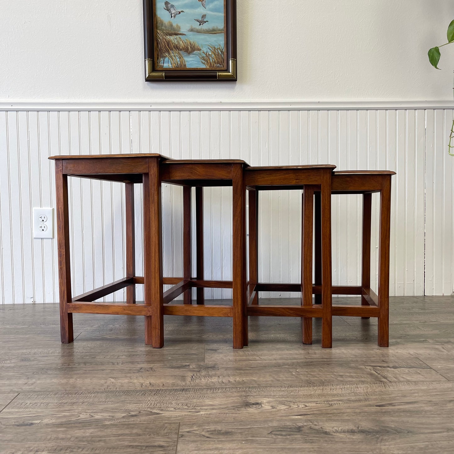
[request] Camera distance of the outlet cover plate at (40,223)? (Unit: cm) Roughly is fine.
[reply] I'd estimate 227 cm.
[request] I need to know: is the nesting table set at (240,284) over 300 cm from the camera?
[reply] no
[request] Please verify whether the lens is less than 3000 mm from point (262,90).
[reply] yes
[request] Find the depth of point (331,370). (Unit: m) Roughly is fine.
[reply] It's about 1.53 m away.
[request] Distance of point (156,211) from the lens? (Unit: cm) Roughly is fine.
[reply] 171 cm.
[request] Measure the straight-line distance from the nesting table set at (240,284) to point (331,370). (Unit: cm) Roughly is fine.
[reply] Estimated: 36 cm.
